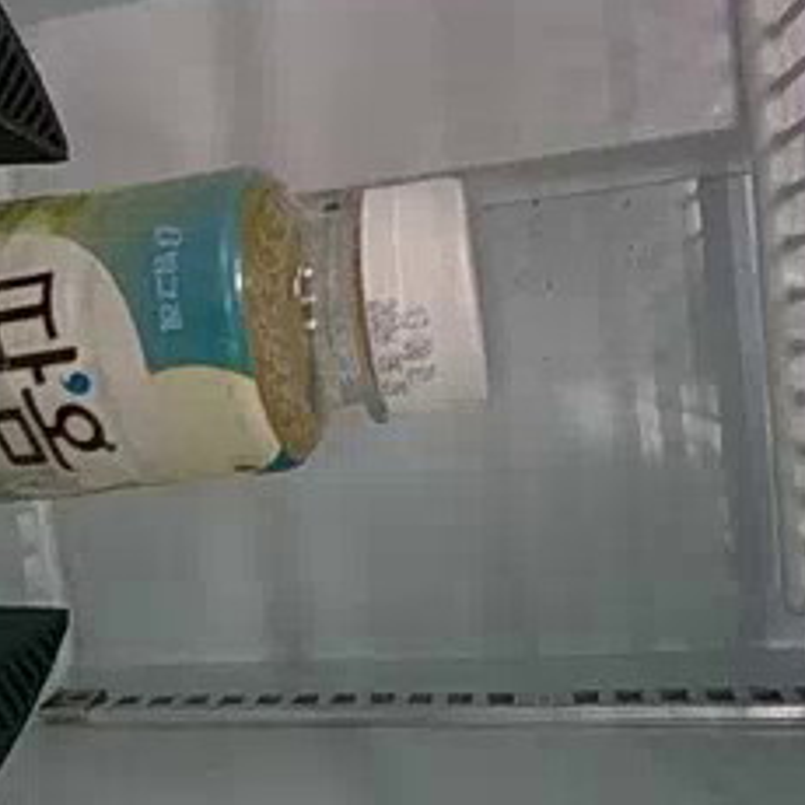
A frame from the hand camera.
In a mirror-image copy of the picture, is the white cap at column 421, row 302 farther left than the bottle at column 68, row 344? yes
Asked which side of the bottle at column 68, row 344 the white cap at column 421, row 302 is on, which answer would be the truth, right or left? right
